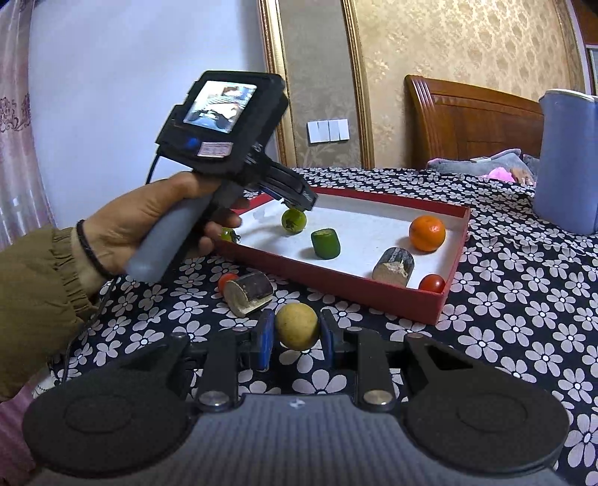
**Question:** Answer this for the image: the point at (285, 253) closer to the camera than the yellowish round fruit at (296, 325)? (Y/N)
**Answer:** N

**Question:** From the green cylinder at (326, 243), how far is the small red tomato at (432, 282)?
**Answer:** 12.7 cm

**Question:** Tell me the distance between the yellowish round fruit at (296, 325) and the point at (376, 306).
**Answer:** 12.2 cm

**Question:** Using depth, how far is the flower-patterned cloth at (523, 299) from the point at (285, 253)?
**Answer:** 27.3 cm

**Question:** Quick one: the flower-patterned cloth at (523, 299) or the green cylinder at (326, 243), which is farther out from the camera?
**Answer:** The green cylinder

